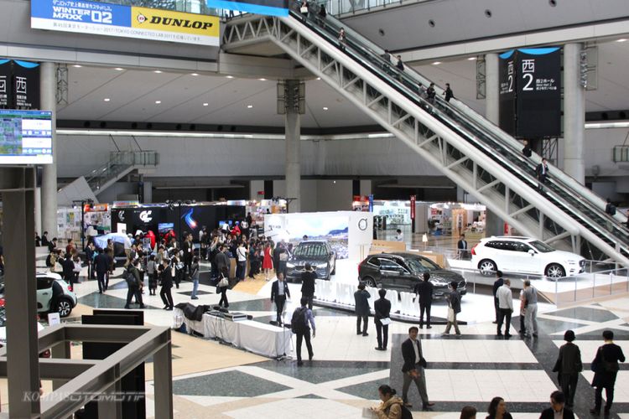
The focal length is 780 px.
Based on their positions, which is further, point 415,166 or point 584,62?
point 415,166

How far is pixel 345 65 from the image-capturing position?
99.1 ft

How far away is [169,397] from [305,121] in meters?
49.6

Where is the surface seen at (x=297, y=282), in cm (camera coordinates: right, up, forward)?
(-54, -232, 2481)

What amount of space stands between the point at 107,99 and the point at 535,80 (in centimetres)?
2328

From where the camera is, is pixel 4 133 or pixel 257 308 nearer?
pixel 257 308

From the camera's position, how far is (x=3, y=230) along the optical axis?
10.0ft

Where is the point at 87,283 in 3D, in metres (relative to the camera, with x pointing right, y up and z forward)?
(-7.23, -2.37, 25.00)

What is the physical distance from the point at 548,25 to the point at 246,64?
1538 cm

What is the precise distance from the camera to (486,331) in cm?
1719

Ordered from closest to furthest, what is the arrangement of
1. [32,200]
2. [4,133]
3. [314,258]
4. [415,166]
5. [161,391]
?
[32,200] → [161,391] → [314,258] → [4,133] → [415,166]

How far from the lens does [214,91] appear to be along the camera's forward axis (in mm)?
43156

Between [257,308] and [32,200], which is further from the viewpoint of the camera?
[257,308]

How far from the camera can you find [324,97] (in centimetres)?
4591

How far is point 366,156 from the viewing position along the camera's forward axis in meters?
53.9

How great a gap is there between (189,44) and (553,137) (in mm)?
16803

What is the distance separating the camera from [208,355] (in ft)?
50.4

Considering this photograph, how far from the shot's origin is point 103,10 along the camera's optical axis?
32.3m

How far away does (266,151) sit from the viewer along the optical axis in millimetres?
55656

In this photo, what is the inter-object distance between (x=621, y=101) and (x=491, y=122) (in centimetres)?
1093

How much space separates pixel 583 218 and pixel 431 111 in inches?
268

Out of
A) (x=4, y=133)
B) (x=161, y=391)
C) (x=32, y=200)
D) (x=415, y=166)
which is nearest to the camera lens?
(x=32, y=200)

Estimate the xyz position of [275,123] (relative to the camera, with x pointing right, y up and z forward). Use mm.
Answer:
(-2710, 5973, 54469)
